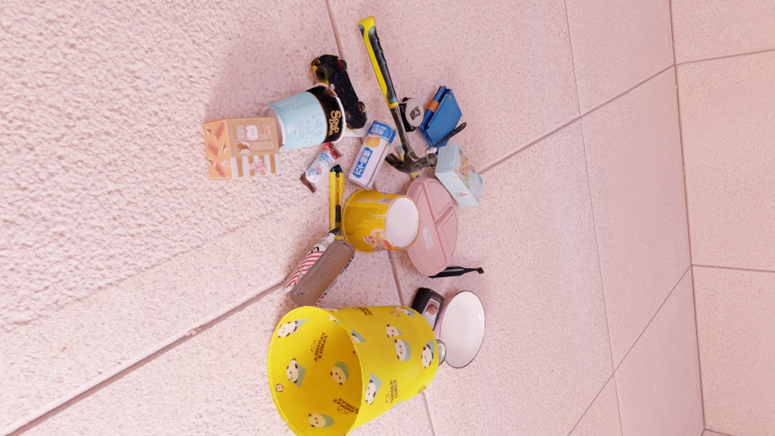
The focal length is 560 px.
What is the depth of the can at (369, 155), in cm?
111.8
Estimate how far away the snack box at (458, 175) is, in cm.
132.0
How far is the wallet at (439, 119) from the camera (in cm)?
130.1
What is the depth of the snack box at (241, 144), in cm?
90.6
